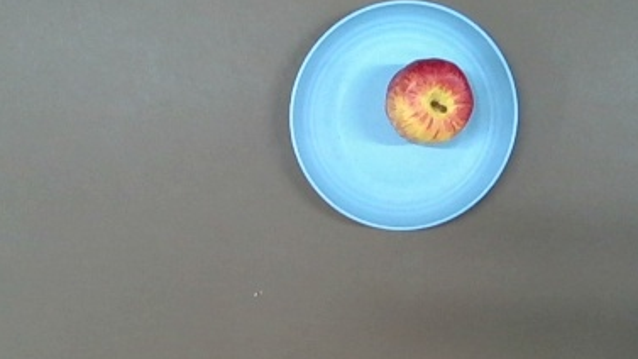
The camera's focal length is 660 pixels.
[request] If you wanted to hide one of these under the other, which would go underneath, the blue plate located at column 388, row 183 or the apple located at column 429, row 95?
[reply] the apple
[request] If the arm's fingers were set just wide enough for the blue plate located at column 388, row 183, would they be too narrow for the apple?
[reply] no
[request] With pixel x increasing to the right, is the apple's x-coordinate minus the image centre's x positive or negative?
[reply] positive
